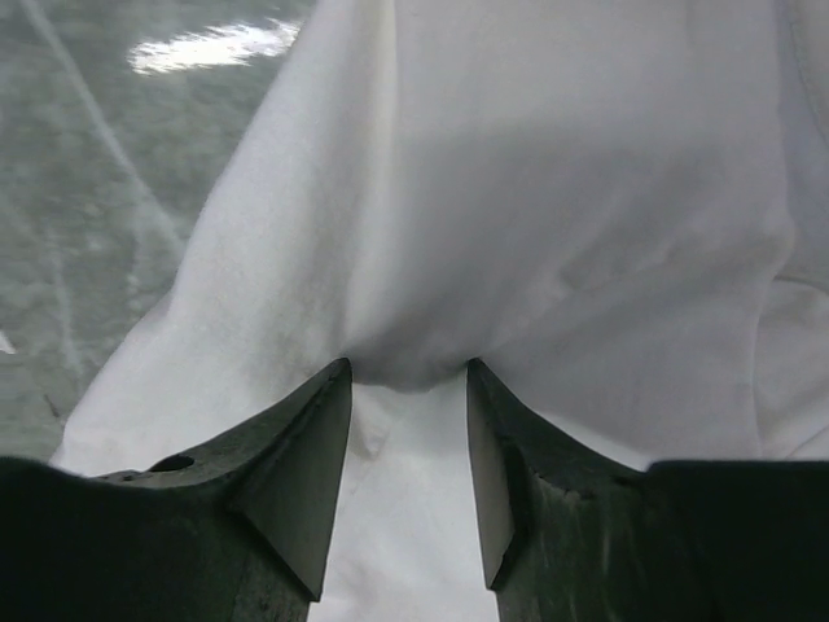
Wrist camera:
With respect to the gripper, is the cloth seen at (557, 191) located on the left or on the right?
Right
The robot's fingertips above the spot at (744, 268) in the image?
No
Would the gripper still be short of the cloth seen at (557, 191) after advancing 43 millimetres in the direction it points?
No
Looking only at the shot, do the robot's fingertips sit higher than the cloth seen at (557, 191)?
No
